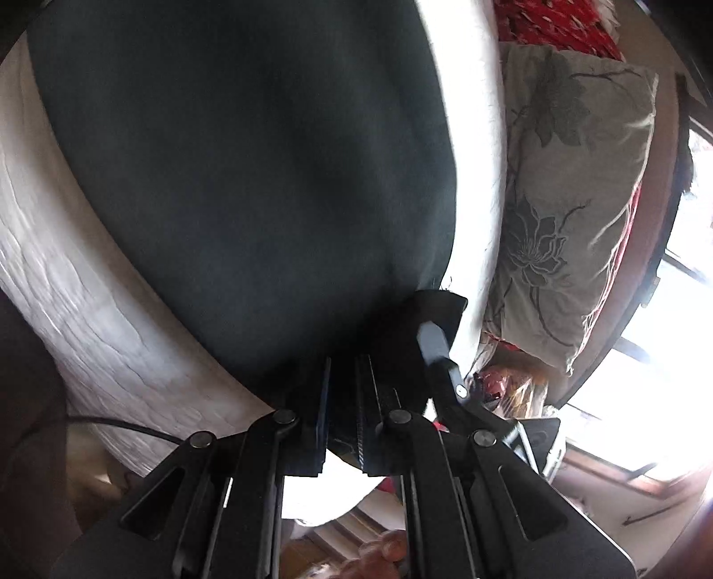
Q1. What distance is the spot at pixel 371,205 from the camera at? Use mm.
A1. 118 mm.

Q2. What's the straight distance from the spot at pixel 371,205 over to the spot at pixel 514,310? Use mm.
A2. 539 mm.

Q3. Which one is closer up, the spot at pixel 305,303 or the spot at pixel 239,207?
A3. The spot at pixel 239,207.

